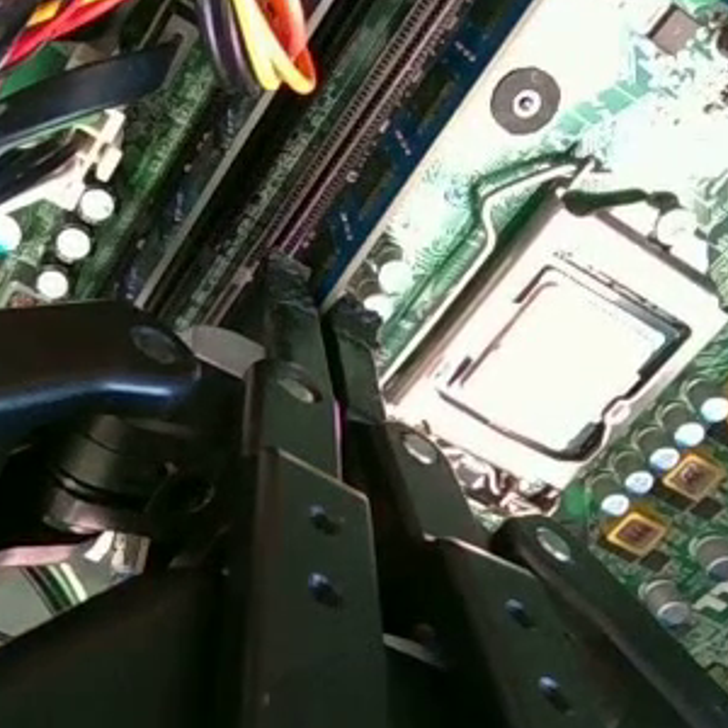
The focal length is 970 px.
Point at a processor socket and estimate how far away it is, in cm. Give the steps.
Position in the image: (556, 345)
Opposite edges: (459, 446), (654, 243)
Span in pixels = √((654 − 459)² + (446 − 243)²) = 281 px
Physical span ≈ 5.4 cm
Depth = focal length × physical span ÷ span in pixels = 970 × 5.4 ÷ 281 = 18.6 cm
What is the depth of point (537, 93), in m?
0.165
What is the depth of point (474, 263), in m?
0.181
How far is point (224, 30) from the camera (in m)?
0.101
